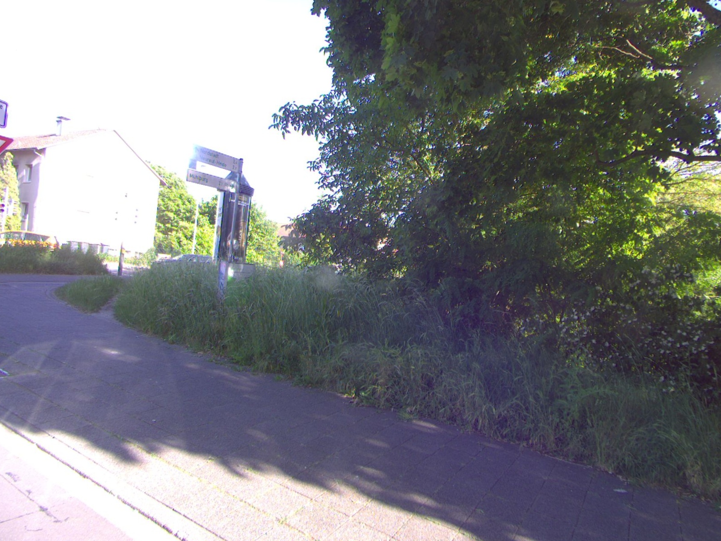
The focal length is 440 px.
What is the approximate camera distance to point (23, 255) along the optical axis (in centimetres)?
1347

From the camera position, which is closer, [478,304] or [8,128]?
[478,304]

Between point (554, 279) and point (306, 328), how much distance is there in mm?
4040

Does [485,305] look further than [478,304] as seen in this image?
Yes

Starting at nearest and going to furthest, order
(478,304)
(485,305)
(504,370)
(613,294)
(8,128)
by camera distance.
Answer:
(504,370), (613,294), (478,304), (485,305), (8,128)

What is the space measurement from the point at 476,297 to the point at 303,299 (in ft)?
9.73

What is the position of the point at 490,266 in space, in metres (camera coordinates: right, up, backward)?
(2.80, 0.09, -9.50)

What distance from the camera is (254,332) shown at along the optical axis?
20.9 feet

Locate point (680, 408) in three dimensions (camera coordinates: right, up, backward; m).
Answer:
(3.43, -1.42, -4.60)

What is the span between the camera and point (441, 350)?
18.7 feet

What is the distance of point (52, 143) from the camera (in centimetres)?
3450

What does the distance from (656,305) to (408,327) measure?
12.2ft

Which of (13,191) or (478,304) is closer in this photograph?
(478,304)

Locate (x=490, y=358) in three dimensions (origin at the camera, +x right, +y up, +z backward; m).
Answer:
(1.65, -1.08, -5.55)

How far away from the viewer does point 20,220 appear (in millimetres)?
29674

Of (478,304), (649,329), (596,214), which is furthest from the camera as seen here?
(596,214)

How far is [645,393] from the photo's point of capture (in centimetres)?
488

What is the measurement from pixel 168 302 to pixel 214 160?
2453 millimetres

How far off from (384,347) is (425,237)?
347 cm

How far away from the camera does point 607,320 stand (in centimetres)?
705

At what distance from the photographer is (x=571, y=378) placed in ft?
17.7

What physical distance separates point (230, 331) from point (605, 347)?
561 cm

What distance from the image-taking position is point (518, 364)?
5.62 metres
